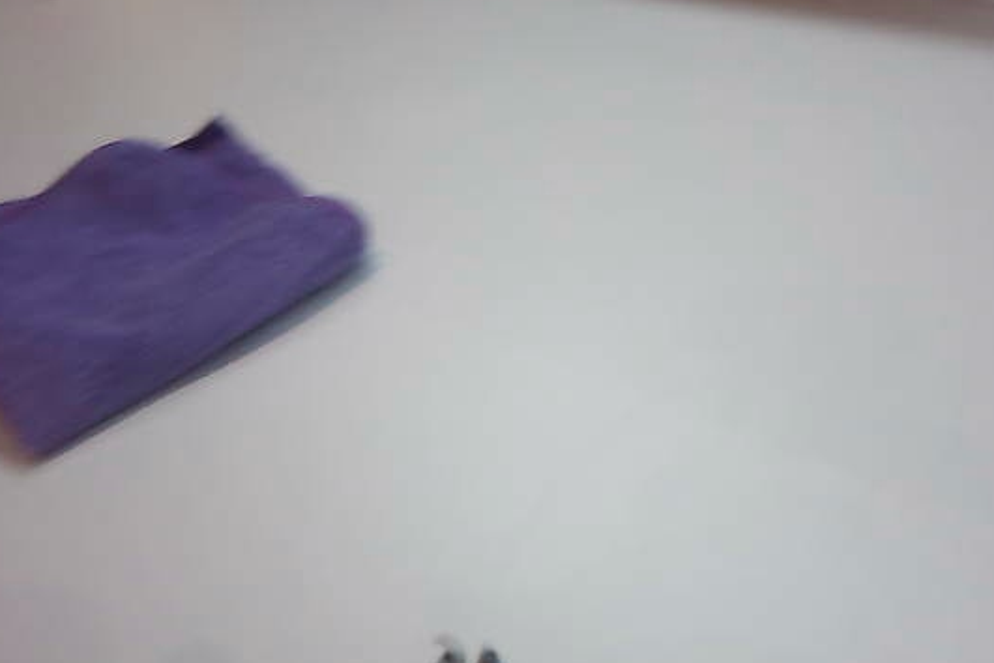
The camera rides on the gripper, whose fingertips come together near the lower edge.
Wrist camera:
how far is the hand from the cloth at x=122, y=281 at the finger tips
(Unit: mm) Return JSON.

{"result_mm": 308}

